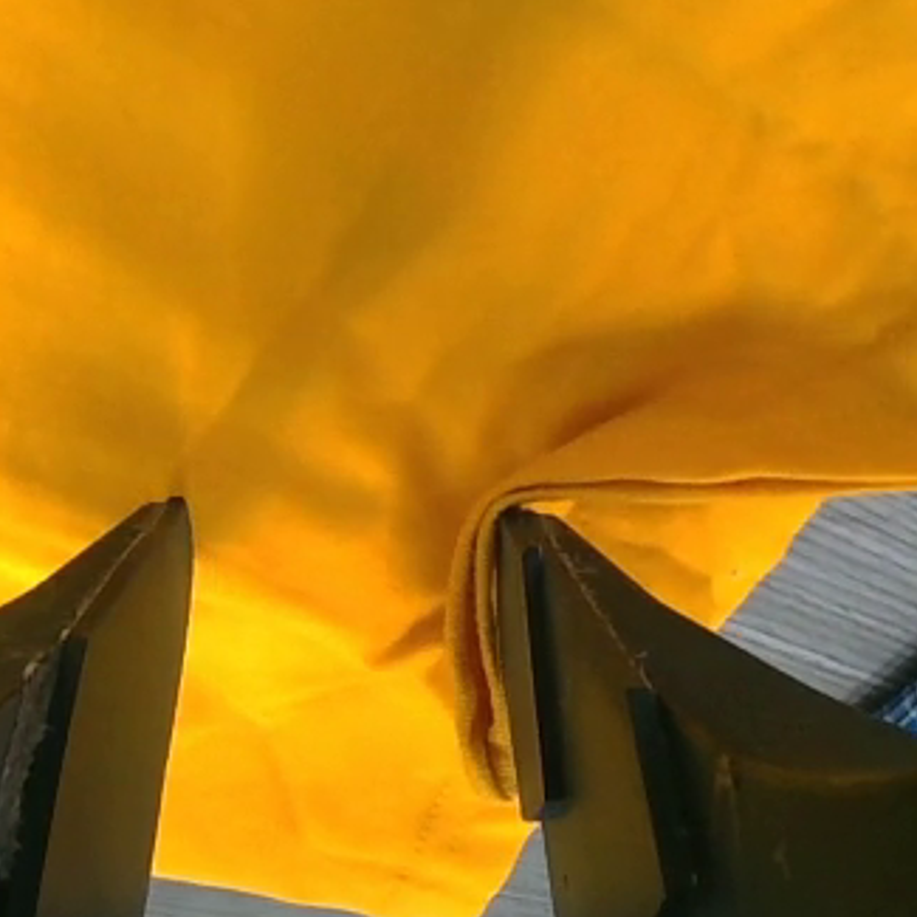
[request] Can you see the cloth? Answer yes or no.
[reply] yes
